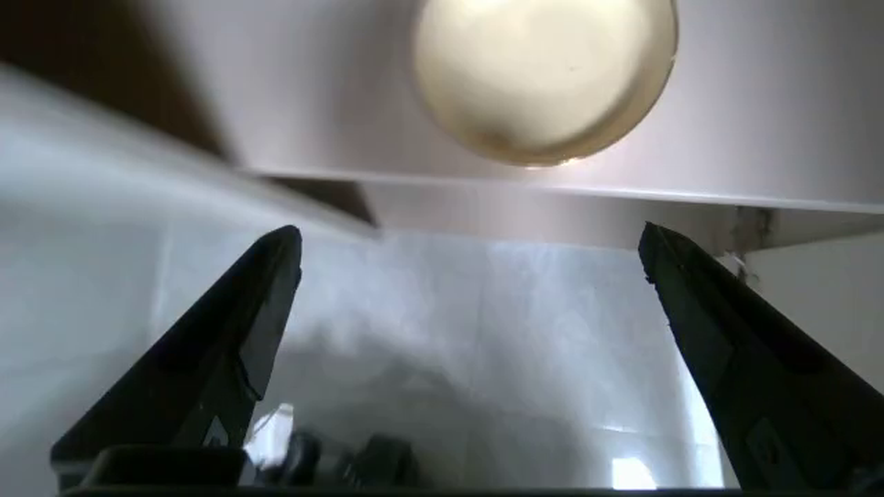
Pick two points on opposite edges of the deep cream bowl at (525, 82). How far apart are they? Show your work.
Actual size ≈ 14.6 cm
Endpoints: (416, 82), (665, 82)
Size in pixels = 665 - 416 = 249 px
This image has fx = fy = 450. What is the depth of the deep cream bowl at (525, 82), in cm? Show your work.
Depth = focal length * actual size / size in pixels = 450 * 14.6 / 249 = 26.4 cm
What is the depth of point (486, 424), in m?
0.643
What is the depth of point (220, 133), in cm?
31.2
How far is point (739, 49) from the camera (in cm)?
25.0
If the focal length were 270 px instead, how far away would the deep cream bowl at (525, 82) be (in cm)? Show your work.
Depth = focal length * actual size / size in pixels = 270 * 14.6 / 249 = 15.8 cm
